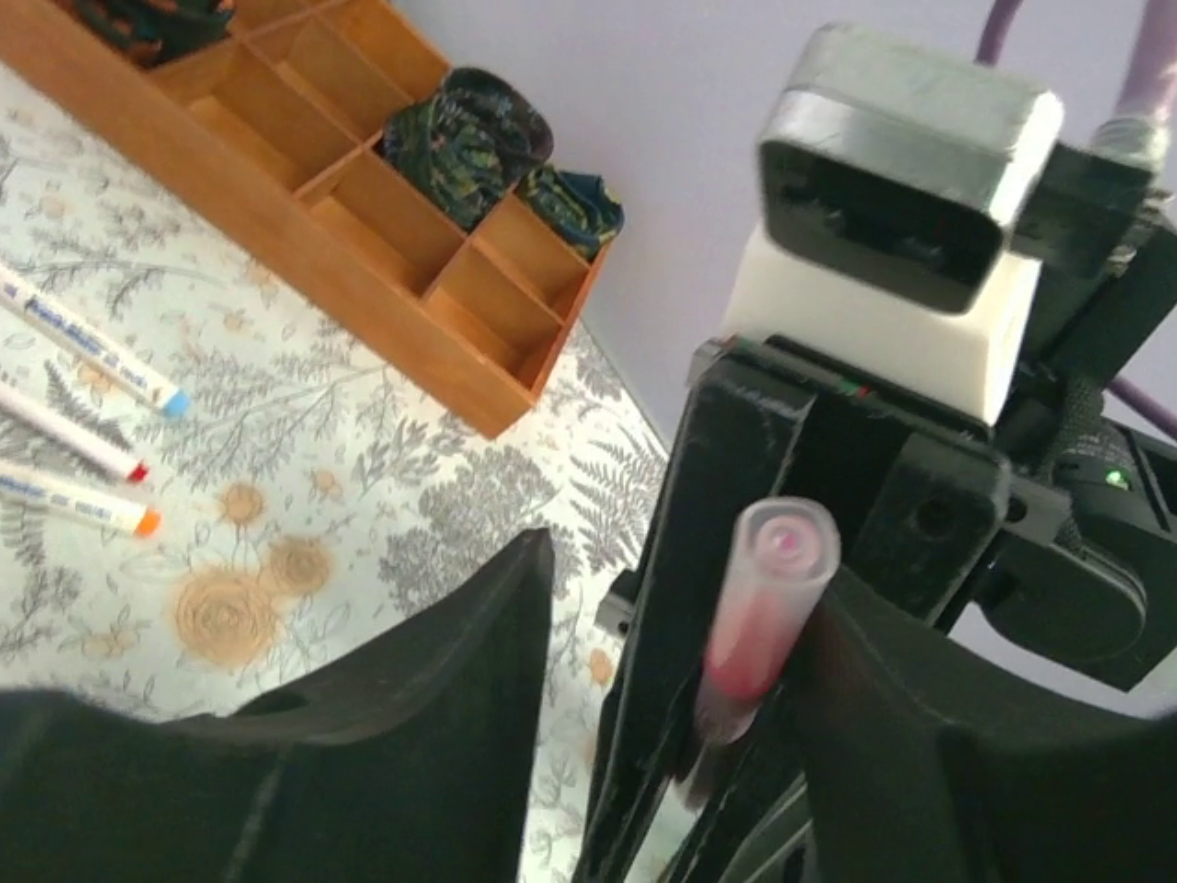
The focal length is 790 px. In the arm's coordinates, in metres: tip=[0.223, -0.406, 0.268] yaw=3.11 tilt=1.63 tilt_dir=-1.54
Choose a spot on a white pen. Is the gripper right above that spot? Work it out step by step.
White pen: at (17, 293)
Spot straight below the gripper: (670, 551)
Gap right in the image ~ -0.146 m
Gap up in the image ~ 0.191 m
Image right, in the arm's axes = (cos(yaw), sin(yaw)) = (cos(3.11), sin(3.11)) = (-1.000, 0.032)
Image up, in the arm's axes = (-sin(yaw), cos(yaw)) = (-0.032, -1.000)
Move = gap right * image right + gap up * image up = -0.146 * (-1.000, 0.032) + 0.191 * (-0.032, -1.000) = (0.140, -0.196) m
Target = tip + move = (0.223, -0.406) + (0.140, -0.196) = (0.363, -0.602) m
Length of the move = sqrt(0.140**2 + (-0.196)**2) = 0.241 m
Lined up (within 0.02 m)? 0.241 >= 0.02, so no
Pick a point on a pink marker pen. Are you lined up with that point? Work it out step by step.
Pink marker pen: at (786, 552)
Spot straight below the gripper: (670, 551)
Gap right in the image ~ -0.014 m, ignoring height (the point only appears right of the landing spot because of the viewpoint)
Gap up in the image ~ -0.027 m
Image right, in the arm's axes = (cos(yaw), sin(yaw)) = (cos(3.11), sin(3.11)) = (-1.000, 0.032)
Image up, in the arm's axes = (-sin(yaw), cos(yaw)) = (-0.032, -1.000)
Move = gap right * image right + gap up * image up = -0.014 * (-1.000, 0.032) + (-0.027) * (-0.032, -1.000) = (0.015, 0.027) m
Target = tip + move = (0.223, -0.406) + (0.015, 0.027) = (0.238, -0.379) m
Length of the move = sqrt(0.015**2 + 0.027**2) = 0.031 m
Lined up (within 0.02 m)? 0.031 >= 0.02, so no
